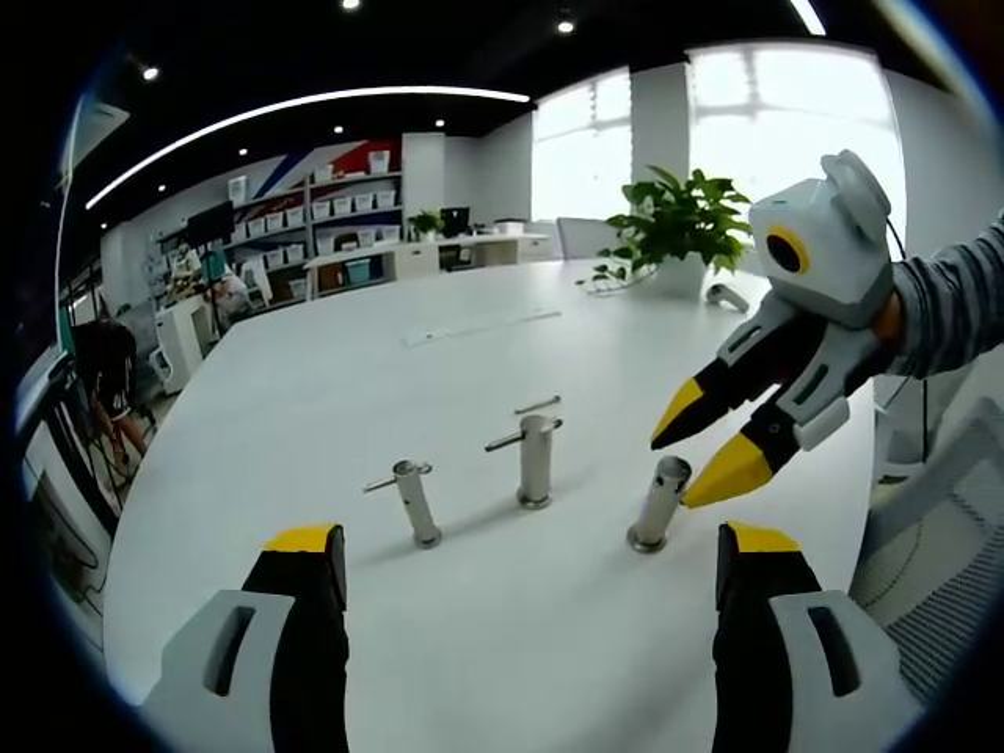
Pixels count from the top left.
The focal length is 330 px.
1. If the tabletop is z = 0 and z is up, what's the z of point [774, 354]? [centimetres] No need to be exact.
It's 12 centimetres up.
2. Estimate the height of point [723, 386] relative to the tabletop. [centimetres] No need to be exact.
Its height is 9 centimetres.
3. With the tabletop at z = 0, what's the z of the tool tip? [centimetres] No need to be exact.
The drop is 7 centimetres.
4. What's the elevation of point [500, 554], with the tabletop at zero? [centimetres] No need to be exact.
Its height is 0 centimetres.
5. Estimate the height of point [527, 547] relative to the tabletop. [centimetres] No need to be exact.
Its height is 0 centimetres.
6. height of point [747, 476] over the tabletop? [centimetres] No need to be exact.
Its height is 8 centimetres.
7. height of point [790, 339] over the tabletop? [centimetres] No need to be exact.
It's 13 centimetres up.
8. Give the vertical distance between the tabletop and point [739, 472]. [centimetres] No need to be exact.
It's 8 centimetres up.
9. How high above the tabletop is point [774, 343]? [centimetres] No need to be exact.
It's 13 centimetres up.
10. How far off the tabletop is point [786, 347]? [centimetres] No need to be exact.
Its height is 13 centimetres.
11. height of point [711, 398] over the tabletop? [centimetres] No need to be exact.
It's 9 centimetres up.
